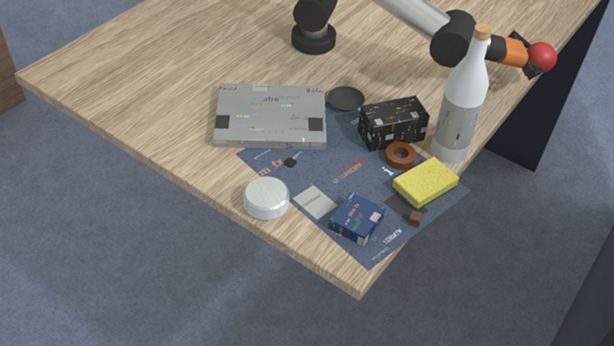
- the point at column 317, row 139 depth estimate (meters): 1.3
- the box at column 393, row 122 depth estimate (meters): 1.3
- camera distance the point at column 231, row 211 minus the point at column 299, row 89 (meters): -0.2
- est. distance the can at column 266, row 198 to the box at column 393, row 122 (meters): 0.3
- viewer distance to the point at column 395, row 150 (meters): 1.3
